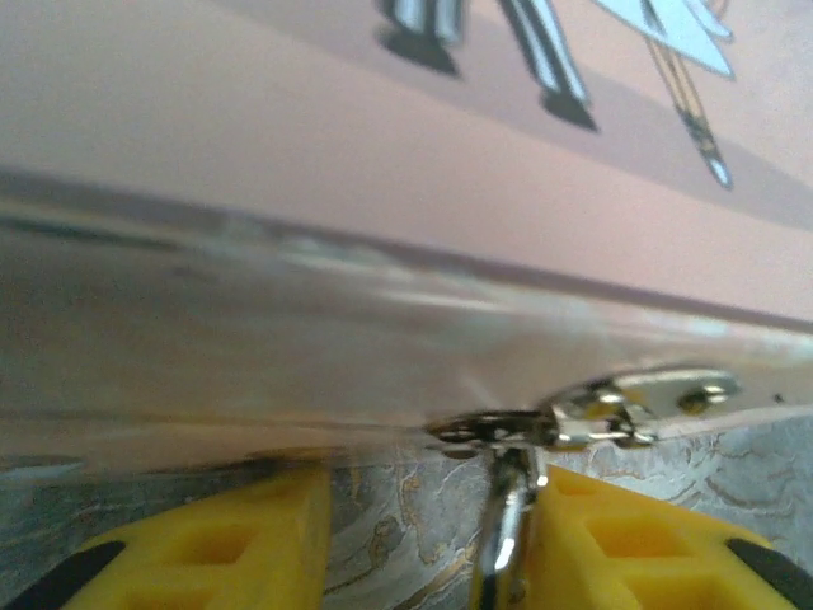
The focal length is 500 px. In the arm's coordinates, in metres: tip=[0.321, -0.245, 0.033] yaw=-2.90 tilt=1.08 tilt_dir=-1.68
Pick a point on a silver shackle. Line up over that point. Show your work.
Silver shackle: at (508, 534)
Going straight down, the gripper lands at: (364, 503)
Gap right in the picture ≈ 0.007 m
Gap up in the picture ≈ -0.008 m
Picture right, in the arm's axes = (cos(yaw), sin(yaw)) = (cos(-2.90), sin(-2.90)) = (-0.971, -0.239)
Picture up, in the arm's axes = (-sin(yaw), cos(yaw)) = (0.239, -0.971)
Move = gap right × picture right + gap up × picture up = 0.007 × (-0.971, -0.239) + (-0.008) × (0.239, -0.971) = (-0.009, 0.006) m
Goal = tip + move = (0.321, -0.245) + (-0.009, 0.006) = (0.312, -0.239) m
Distance to move = √((-0.009)² + 0.006²) = 0.011 m
Lined up before moving (within 0.02 m)? 0.011 < 0.02, so yes
